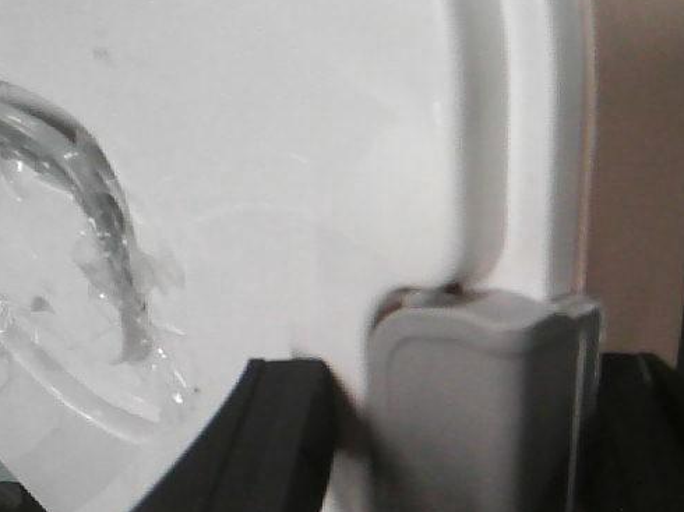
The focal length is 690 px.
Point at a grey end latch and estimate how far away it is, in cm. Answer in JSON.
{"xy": [482, 378], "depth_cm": 8.6}
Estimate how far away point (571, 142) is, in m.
0.091
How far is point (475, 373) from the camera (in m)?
0.087
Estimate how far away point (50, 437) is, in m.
0.201
